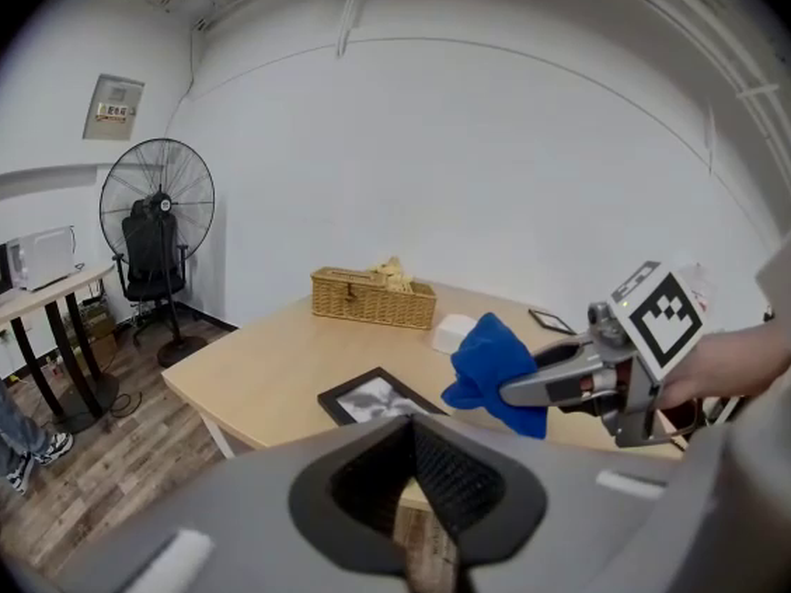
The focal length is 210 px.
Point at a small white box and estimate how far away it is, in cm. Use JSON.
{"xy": [453, 328], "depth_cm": 42.3}
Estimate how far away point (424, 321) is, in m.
0.520
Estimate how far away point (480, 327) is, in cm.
21.9
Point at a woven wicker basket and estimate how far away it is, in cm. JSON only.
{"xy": [341, 293], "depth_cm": 47.9}
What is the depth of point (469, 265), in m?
1.024
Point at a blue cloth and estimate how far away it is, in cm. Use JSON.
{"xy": [491, 355], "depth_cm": 19.3}
